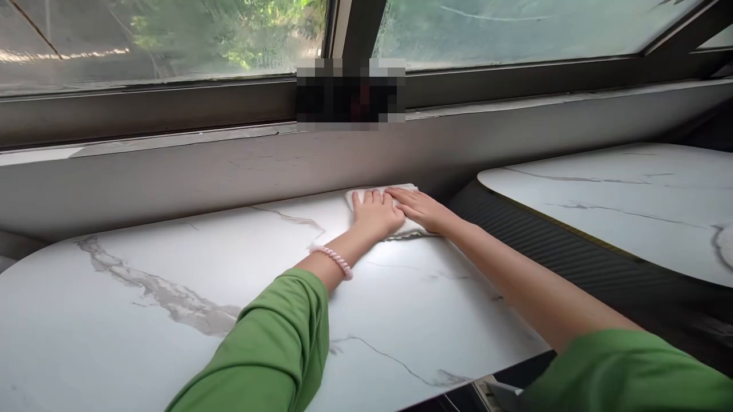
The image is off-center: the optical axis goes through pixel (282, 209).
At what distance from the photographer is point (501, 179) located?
462mm

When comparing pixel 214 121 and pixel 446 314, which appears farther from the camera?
pixel 214 121

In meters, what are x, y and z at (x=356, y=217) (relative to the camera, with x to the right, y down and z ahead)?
(0.138, 0.019, 0.341)

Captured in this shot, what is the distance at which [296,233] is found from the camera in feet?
1.150

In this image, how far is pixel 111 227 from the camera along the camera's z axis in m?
0.378

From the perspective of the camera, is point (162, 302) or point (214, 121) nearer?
point (162, 302)

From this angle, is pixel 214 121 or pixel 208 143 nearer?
pixel 208 143

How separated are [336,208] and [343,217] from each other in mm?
40

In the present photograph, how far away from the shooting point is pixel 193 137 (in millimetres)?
299

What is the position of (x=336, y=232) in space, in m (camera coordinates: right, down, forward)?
(0.104, 0.056, 0.352)

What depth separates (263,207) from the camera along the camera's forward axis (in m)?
0.422

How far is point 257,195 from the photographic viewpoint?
0.411 m

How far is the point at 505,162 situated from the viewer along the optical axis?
18.59 inches

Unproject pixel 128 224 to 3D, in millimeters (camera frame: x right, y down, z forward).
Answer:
(-318, 37, 377)

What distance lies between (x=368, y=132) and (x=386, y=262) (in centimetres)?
30.2

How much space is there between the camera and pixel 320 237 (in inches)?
13.46

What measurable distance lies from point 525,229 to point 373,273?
0.442m

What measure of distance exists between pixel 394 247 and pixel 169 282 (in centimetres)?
37.7

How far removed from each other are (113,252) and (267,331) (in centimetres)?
35.6

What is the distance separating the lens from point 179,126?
351 millimetres

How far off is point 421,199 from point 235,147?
0.374 m
